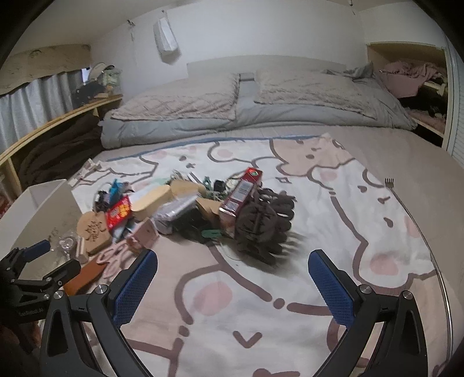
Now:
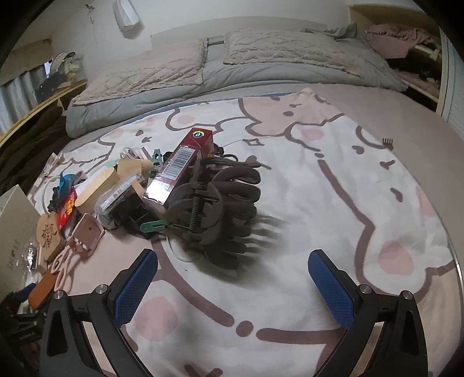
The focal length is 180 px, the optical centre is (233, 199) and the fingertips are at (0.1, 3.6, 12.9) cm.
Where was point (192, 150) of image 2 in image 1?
[251, 183]
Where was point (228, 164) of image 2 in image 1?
[275, 195]
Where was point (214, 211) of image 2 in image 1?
[270, 222]
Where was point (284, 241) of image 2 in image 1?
[305, 249]
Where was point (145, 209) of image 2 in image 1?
[205, 220]
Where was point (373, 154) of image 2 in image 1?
[374, 192]
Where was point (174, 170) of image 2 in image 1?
[240, 195]
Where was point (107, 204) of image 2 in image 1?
[174, 213]
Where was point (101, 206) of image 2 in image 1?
[167, 214]
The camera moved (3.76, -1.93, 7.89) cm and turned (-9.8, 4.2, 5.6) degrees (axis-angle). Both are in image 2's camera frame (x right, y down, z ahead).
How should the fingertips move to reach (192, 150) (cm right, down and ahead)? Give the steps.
In image 1: (251, 183)
Lens distortion: small
With the camera's turn undone = (251, 183) rotated by (9.8, -4.2, -5.6) degrees = (235, 150)
Disparity in x = 235 - 192 = 43 px
Pixels from centre = 235 - 233 = 2 px
Depth = (focal length × move right - pixels from centre × move ahead) / disparity = (180 × 3.76 - 2 × 7.89) / 43 = (676.8 - 15.78) / 43 = 661.02 / 43 = 15.4 cm
Right of the camera ≈ -3.7 cm
Down from the camera ≈ -4.5 cm
From the fingertips = (right, down, depth) - fingertips = (-3.7, -4.5, 15.4) - (0.1, 3.6, 12.9) = (-3.8, -8.1, 2.5) cm
Between the fingers? no
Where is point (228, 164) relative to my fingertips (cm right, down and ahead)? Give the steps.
In image 1: (275, 195)
Lens distortion: small
With the camera's turn undone = (275, 195) rotated by (9.8, -4.2, -5.6) degrees = (260, 161)
Disparity in x = 260 - 228 = 32 px
Pixels from centre = 260 - 233 = 27 px
Depth = (focal length × move right - pixels from centre × move ahead) / disparity = (180 × 3.76 - 27 × 7.89) / 32 = (676.8 - 213.03) / 32 = 463.77 / 32 = 14.5 cm
Right of the camera = (x - centre x) × depth / focal length = (228 - 233) × 14.5 / 180 = -0.4 cm
Down from the camera = (y - centre y) × depth / focal length = (164 - 199) × 14.5 / 180 = -2.8 cm
From the fingertips = (right, down, depth) - fingertips = (-0.4, -2.8, 14.5) - (0.1, 3.6, 12.9) = (-0.5, -6.4, 1.6) cm
Between the fingers? no
